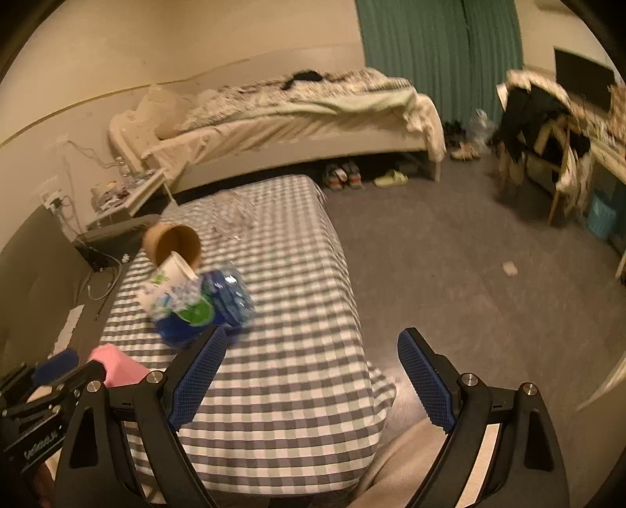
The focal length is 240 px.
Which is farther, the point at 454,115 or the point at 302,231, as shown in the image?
the point at 454,115

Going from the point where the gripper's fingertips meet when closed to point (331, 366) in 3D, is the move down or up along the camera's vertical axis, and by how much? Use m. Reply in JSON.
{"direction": "down", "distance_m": 0.065}

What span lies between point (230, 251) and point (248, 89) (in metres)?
2.060

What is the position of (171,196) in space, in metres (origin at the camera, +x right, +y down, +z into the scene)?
(-0.912, -0.426, 1.321)

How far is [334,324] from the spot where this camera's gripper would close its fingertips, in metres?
0.130

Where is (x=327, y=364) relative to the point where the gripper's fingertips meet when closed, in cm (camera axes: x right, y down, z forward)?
(1.2, 6.3, 9.1)

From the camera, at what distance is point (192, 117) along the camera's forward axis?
50.81 inches

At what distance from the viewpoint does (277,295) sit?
295 millimetres

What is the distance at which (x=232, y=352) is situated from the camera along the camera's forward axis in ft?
0.796

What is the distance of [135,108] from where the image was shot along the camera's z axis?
1.212 m

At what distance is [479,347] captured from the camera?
0.643 meters

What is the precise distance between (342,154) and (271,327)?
1.331 metres

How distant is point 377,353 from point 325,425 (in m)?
0.600

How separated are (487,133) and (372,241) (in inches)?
78.02

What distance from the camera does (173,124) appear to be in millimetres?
1335

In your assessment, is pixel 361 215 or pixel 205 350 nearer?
pixel 205 350

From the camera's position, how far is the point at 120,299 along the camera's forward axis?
1.073ft

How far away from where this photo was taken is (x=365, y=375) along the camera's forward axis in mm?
207

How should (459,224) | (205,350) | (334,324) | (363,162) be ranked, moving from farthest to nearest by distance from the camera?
1. (363,162)
2. (459,224)
3. (334,324)
4. (205,350)

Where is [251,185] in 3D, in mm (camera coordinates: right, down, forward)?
(-151, -188, 555)

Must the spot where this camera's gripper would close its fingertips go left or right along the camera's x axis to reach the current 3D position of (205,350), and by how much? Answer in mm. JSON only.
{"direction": "left", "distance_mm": 46}

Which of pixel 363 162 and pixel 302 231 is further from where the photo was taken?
pixel 363 162

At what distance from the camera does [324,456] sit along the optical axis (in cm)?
15.4

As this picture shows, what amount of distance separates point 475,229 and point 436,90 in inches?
95.41

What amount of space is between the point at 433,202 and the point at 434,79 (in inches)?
89.02

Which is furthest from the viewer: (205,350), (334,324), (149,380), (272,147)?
(272,147)

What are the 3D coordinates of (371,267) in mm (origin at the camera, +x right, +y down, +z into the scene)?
(246, 22, 997)
